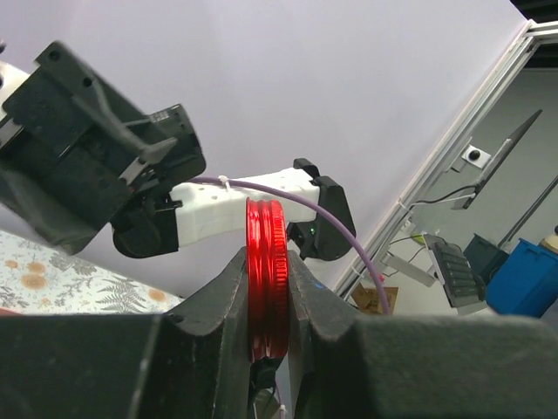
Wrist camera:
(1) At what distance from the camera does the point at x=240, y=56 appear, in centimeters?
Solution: approximately 66.5 centimeters
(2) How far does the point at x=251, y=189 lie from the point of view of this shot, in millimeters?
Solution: approximately 403 millimeters
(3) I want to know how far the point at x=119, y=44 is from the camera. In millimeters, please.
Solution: approximately 631 millimeters
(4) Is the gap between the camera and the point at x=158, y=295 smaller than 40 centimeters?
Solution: nope
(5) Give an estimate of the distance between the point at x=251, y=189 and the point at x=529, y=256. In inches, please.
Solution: approximately 91.4 inches
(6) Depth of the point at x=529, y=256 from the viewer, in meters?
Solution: approximately 2.064 meters
